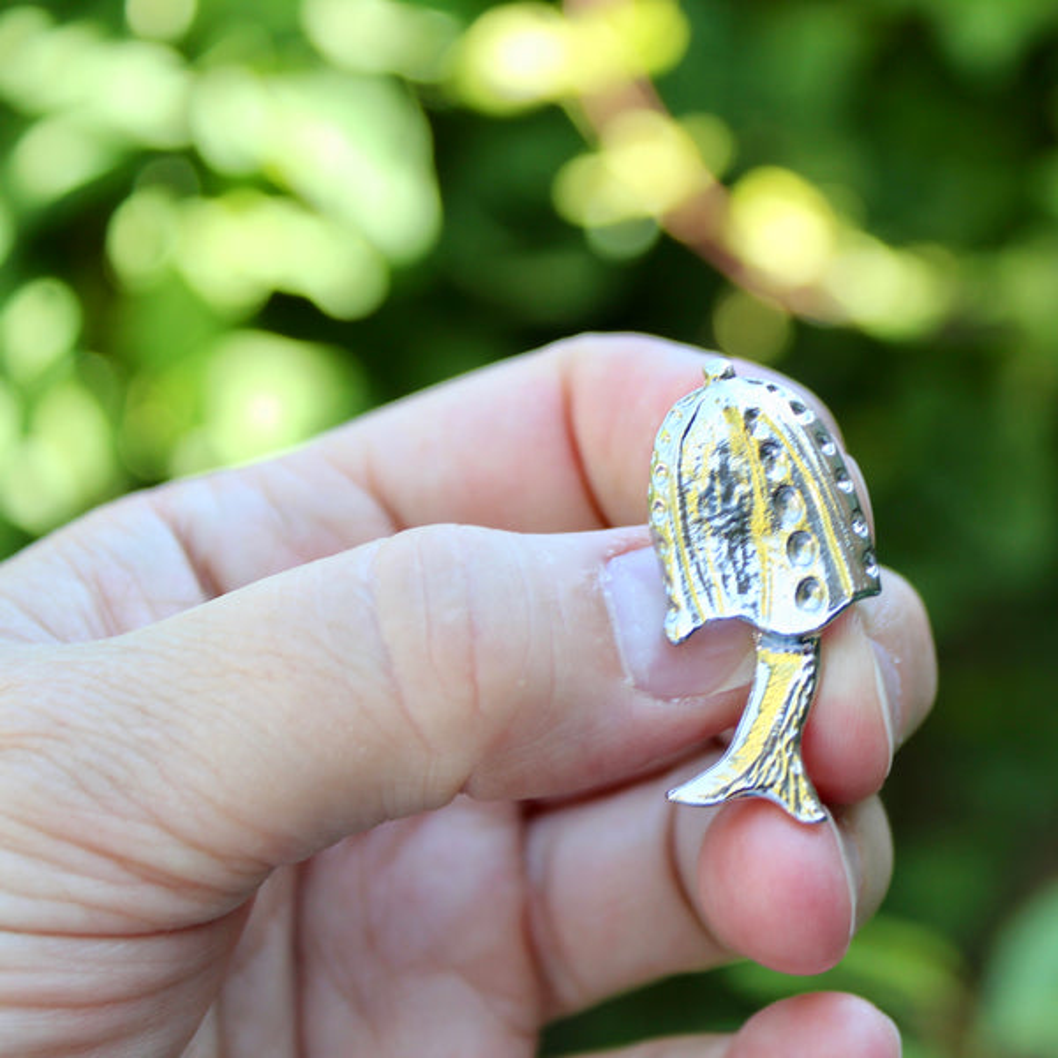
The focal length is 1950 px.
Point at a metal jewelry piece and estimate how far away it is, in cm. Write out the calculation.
Pixel: (757, 561)
Endpoints: (725, 360), (792, 815)
Apparent size = √((792 - 725)² + (815 - 360)²) = 460 px
Real size ≈ 3.7 cm
Distance from the camera = focal length · real size / apparent size = 1950 · 3.7 / 460 = 15.7 cm
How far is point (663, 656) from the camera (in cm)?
15.7
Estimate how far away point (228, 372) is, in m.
0.209
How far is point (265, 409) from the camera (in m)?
0.209
